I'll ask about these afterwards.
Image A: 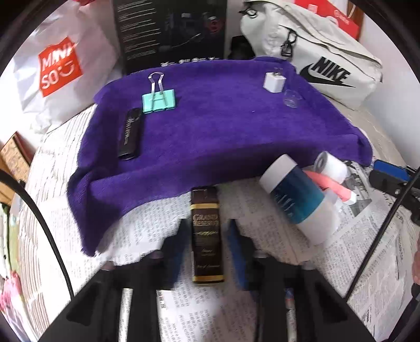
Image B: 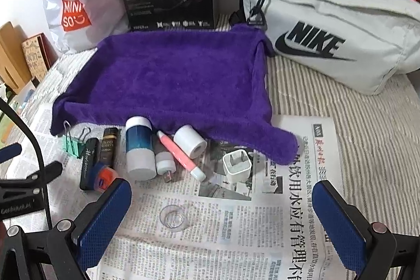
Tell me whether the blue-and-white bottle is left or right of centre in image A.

right

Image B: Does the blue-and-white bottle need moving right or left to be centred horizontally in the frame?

right

